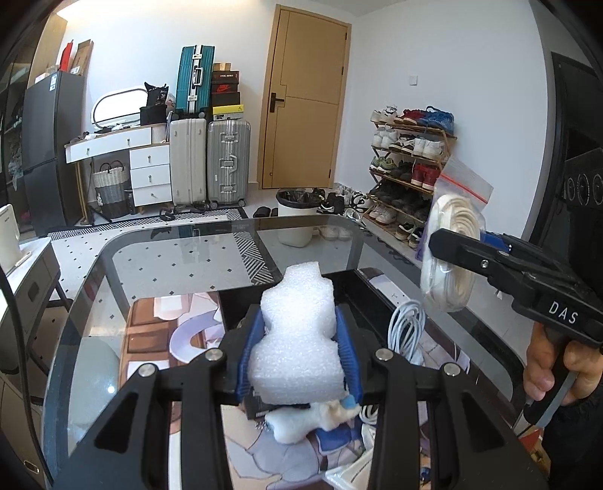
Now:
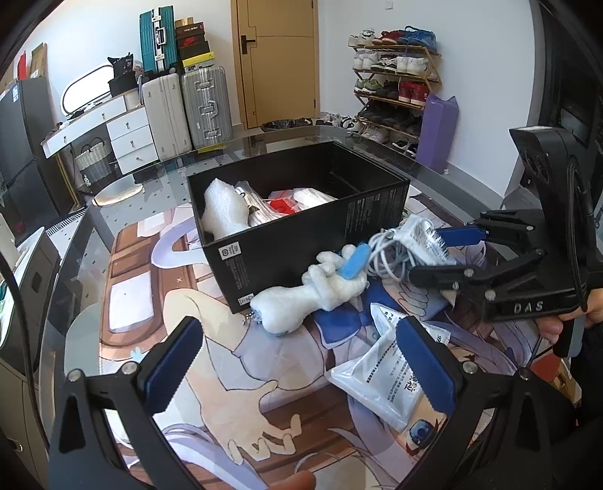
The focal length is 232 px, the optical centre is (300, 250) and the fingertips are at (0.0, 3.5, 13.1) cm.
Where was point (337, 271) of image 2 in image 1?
[340, 402]
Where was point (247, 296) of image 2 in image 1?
[264, 411]
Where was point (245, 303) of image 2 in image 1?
[260, 415]
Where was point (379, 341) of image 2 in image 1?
[364, 456]
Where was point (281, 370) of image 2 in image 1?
[285, 467]
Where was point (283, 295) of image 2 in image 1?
[293, 417]
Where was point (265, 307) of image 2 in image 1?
[278, 425]
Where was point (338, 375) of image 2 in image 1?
[330, 476]
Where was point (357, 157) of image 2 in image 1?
[369, 290]
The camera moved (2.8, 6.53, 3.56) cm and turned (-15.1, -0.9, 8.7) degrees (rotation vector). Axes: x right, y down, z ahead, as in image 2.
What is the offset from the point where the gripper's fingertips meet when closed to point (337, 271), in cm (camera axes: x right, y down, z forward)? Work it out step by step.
Match in image 1: (340, 402)
Lens distortion: too large to triangulate
Estimated depth ≈ 17.6 cm
Right of the camera = (x - centre x) × depth / focal length = (337 - 300) × 17.6 / 232 = 2.8 cm
Down from the camera = (y - centre y) × depth / focal length = (271 - 250) × 17.6 / 232 = 1.6 cm
Offset = (right, down, depth) - fingertips = (2.8, 1.6, 17.6) - (0.0, 3.5, 13.1) = (2.8, -1.9, 4.5) cm
Would closing now pinch that exact spot? no
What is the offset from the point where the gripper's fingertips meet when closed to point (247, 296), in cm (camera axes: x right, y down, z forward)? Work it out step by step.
Match in image 1: (264, 411)
Lens distortion: noticeable, but triangulation still works here
Corrected for the turn = (264, 411) rotated by (15.1, 0.9, -8.7) degrees = (289, 336)
Shift in x = 289 - 247 = 42 px
Pixels from centre = 289 - 300 = -11 px
Depth = (focal length × move right - pixels from centre × move ahead) / shift = (232 × 2.8 - (-11) × 3.56) / 42 = (649.6 - (-39.16)) / 42 = 688.76 / 42 = 16.4 cm
Right of the camera = (x - centre x) × depth / focal length = (247 - 300) × 16.4 / 232 = -3.7 cm
Down from the camera = (y - centre y) × depth / focal length = (296 - 250) × 16.4 / 232 = 3.3 cm
Offset = (right, down, depth) - fingertips = (-3.7, 3.3, 16.4) - (0.0, 3.5, 13.1) = (-3.7, -0.2, 3.3) cm
Would closing now pinch that exact spot? no
